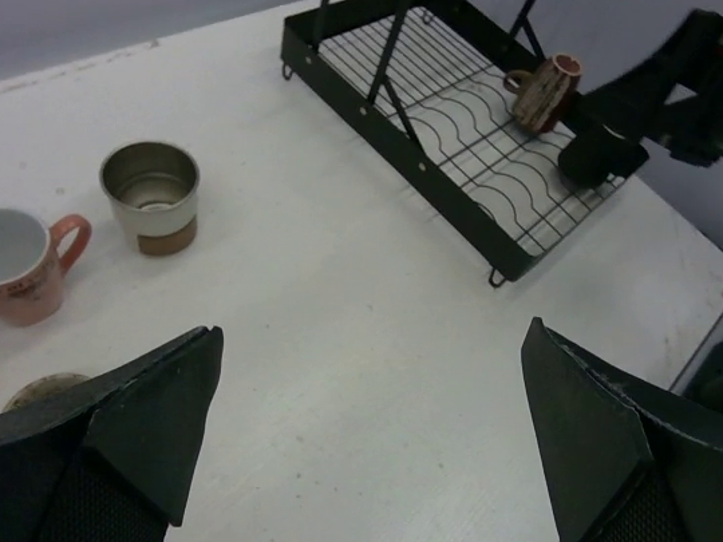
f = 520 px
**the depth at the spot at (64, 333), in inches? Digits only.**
17.4

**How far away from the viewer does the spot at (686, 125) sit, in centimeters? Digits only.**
38.1

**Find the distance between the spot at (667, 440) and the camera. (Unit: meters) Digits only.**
0.074

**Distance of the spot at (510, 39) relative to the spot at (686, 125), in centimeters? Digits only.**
38.3

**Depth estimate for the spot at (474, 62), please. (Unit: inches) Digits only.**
29.4

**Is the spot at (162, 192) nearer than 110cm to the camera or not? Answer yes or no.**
Yes

